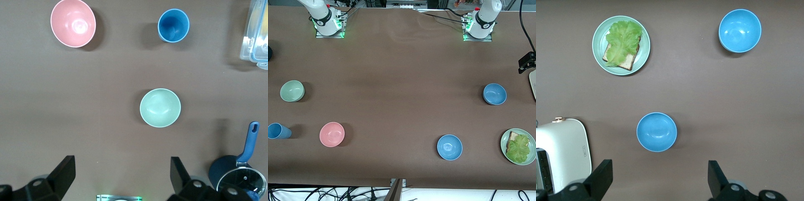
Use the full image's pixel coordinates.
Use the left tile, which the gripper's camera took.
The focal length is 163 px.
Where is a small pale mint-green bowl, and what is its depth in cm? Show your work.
Pixel: (160, 107)
Edge pixels: (140, 108), (181, 108)
Size in the image = 181 - 140 = 41 px
True size: about 13.8 cm
Depth = focal length * true size / size in the image = 163 * 13.8 / 41 = 54.9 cm
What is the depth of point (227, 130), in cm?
60.5
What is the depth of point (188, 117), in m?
0.597
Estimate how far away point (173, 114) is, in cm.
55.8
